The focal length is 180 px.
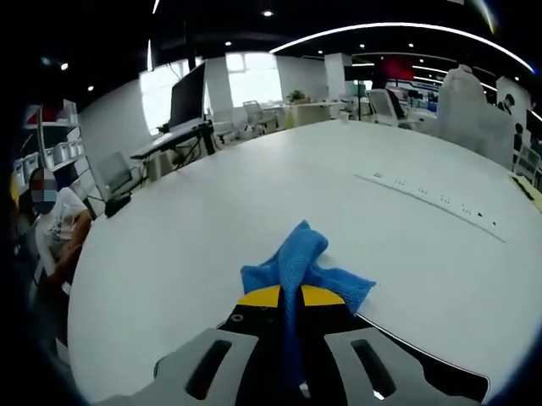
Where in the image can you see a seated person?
(55, 228)

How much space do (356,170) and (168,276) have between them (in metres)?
0.329

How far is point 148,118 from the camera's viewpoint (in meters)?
2.834

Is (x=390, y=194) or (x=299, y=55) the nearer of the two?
(x=390, y=194)

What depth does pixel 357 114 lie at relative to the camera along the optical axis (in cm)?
340.0

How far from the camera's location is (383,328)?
0.090 m

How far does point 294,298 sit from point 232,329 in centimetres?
4.6

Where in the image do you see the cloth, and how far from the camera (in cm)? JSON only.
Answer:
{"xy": [301, 258], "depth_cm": 11.9}

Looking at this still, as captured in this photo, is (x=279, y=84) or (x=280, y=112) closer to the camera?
(x=280, y=112)

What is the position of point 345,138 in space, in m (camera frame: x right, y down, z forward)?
(0.194, -0.217, 0.504)

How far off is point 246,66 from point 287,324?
17.885ft

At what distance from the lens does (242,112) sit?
4179 millimetres

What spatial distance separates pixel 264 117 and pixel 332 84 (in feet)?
9.239

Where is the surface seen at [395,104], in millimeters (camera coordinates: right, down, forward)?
(1149, -1053, 1319)

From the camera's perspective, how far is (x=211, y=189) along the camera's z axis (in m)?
0.319

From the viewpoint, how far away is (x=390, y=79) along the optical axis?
5.557ft

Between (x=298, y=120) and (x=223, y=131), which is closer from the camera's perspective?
(x=298, y=120)

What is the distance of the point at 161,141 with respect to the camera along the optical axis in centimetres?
43.0

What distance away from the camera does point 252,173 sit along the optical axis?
1.134 feet
